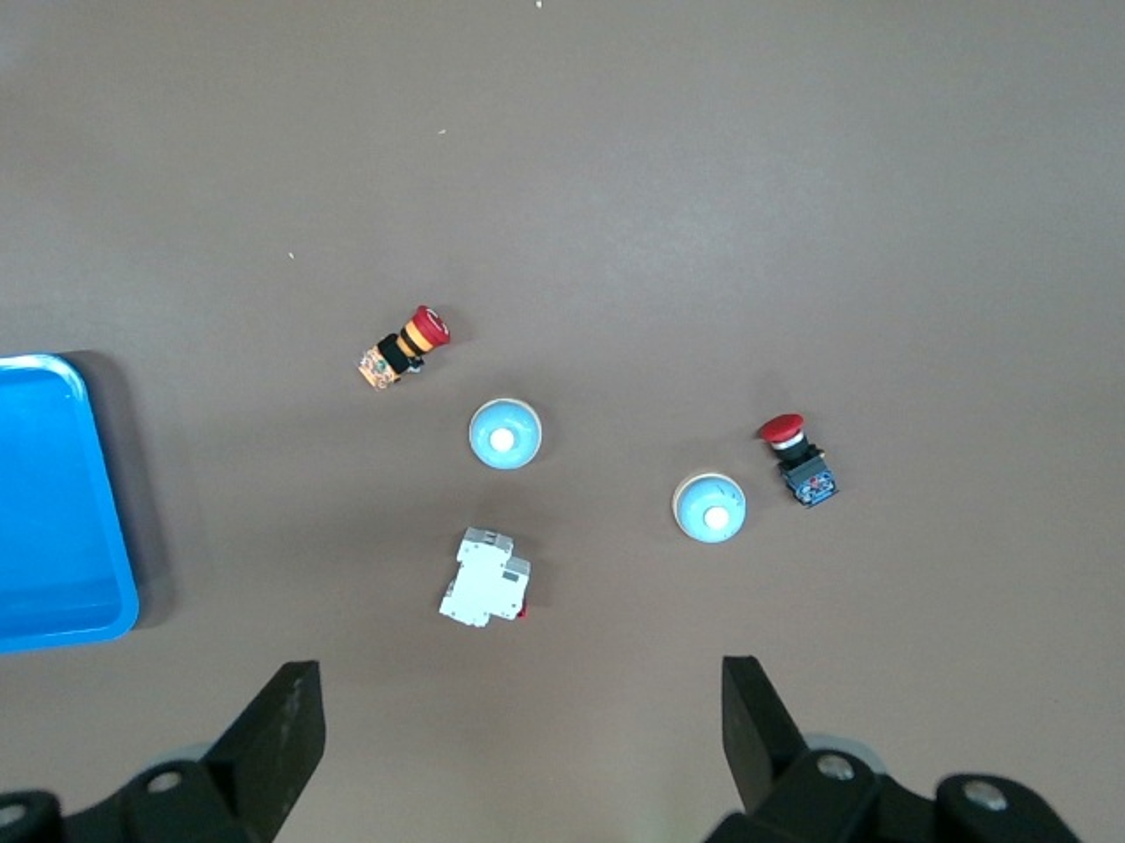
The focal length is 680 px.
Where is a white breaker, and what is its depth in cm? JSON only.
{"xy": [489, 583], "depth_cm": 60.0}
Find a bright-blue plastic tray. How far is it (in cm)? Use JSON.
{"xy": [67, 589], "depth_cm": 63.4}
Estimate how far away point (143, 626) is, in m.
0.645
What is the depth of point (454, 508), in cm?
62.4
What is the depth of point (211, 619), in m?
0.644
